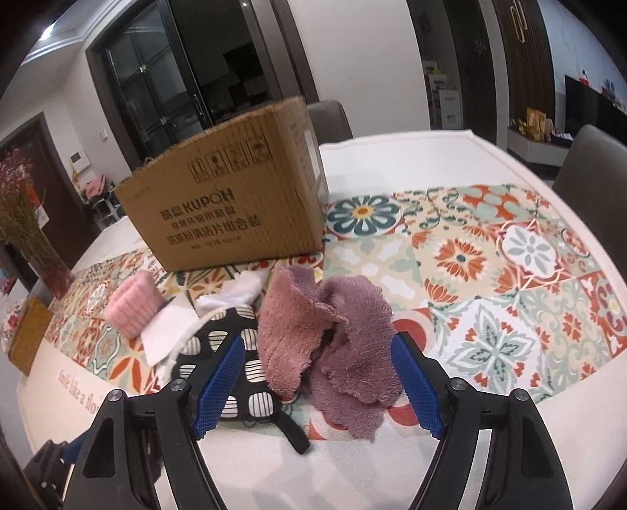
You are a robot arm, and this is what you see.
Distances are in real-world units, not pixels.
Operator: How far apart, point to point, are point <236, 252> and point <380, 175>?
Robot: 9.8 in
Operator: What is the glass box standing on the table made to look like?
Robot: The box on the table is not glass; it is a brown cardboard box.
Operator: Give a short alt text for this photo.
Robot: Gripper over cloths on a table
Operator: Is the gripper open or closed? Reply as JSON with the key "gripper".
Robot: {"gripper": "open"}
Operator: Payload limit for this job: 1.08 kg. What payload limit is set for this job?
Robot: 1.08 kg
